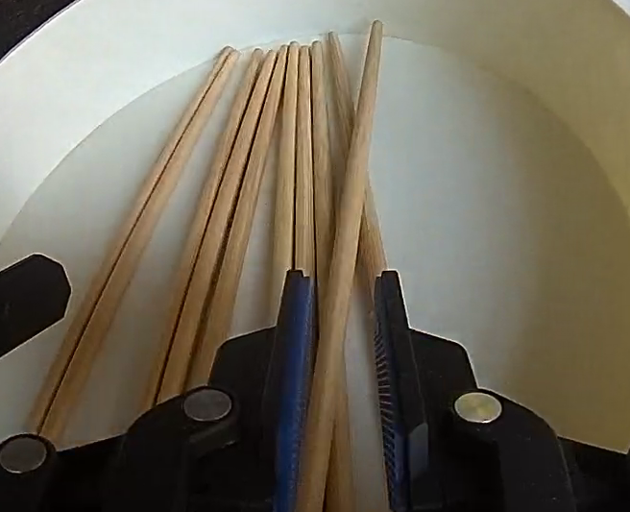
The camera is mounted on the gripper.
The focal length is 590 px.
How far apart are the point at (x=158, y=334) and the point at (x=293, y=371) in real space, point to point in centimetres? 11.7 centimetres
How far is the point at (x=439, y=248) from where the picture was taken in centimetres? 18.4 centimetres
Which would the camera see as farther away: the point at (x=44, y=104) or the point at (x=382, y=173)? the point at (x=44, y=104)
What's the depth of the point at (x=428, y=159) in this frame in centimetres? 20.1 centimetres
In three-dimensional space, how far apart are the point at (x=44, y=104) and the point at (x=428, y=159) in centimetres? 17.6 centimetres
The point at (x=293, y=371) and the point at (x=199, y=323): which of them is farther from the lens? the point at (x=199, y=323)
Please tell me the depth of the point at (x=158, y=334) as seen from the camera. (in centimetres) 20.0 centimetres
